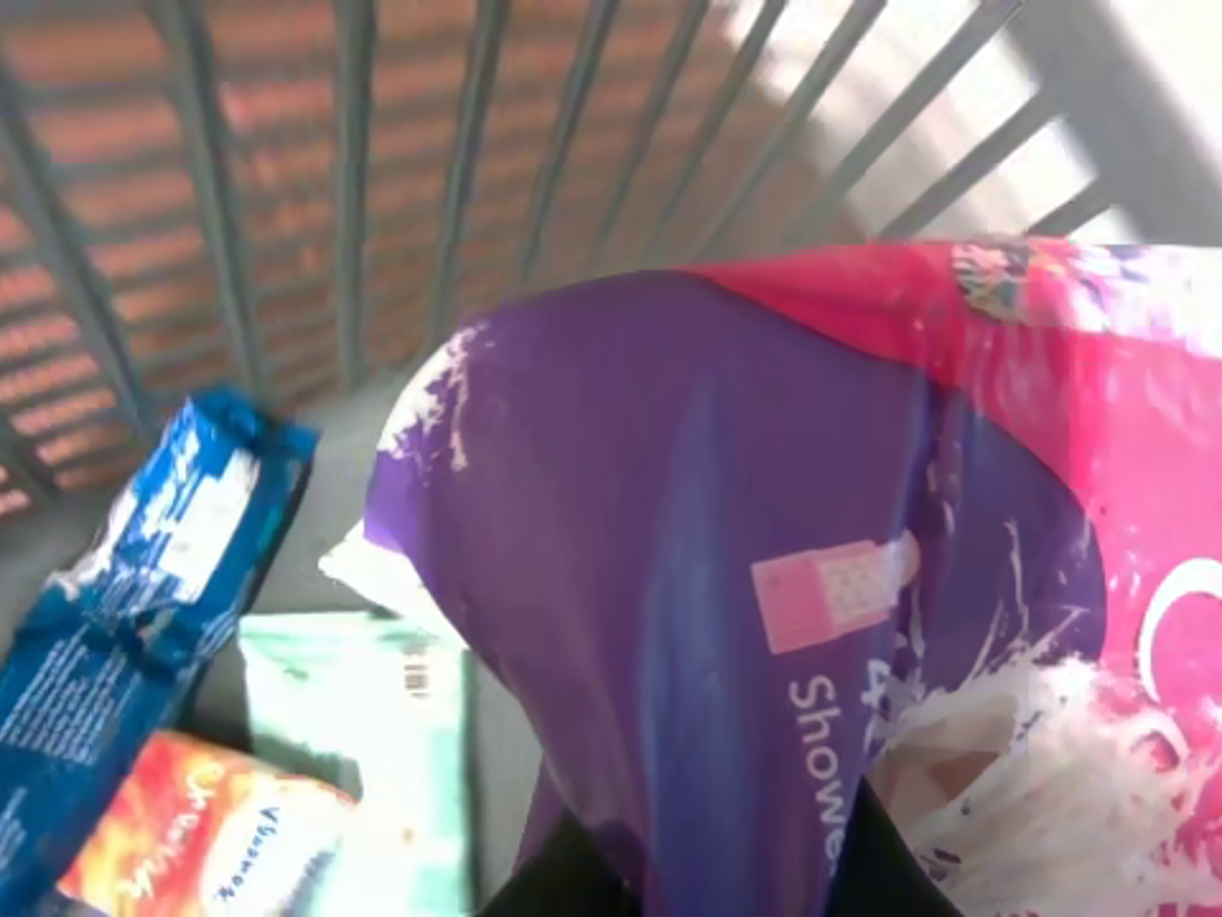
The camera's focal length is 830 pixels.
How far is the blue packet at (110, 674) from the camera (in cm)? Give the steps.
Physical size: about 5.9 cm
Opposite edges: (27, 615), (173, 718)
Size in the image = sqrt((173 - 27)^2 + (718 - 615)^2) = 179 px
Distance from the camera = focal length * physical size / size in the image = 830 * 5.9 / 179 = 27.4 cm
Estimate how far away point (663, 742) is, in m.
0.070
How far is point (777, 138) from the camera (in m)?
0.324
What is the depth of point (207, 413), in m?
0.294
